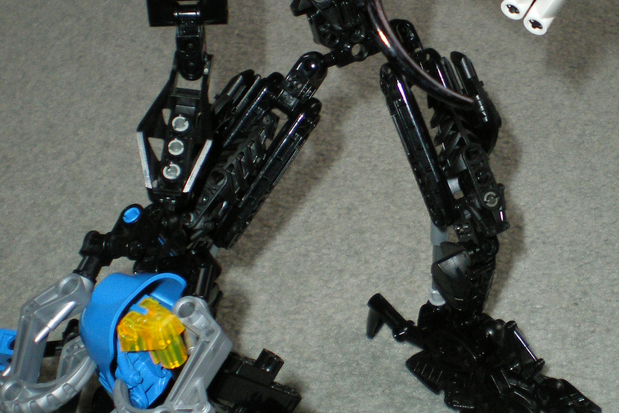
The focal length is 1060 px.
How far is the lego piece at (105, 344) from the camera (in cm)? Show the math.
Endpoints: (138, 273), (138, 408)
True size: about 3.6 cm
Size in pixels = 408 - 273 = 135 px
Depth = focal length * true size / size in pixels = 1060 * 3.6 / 135 = 28.3 cm
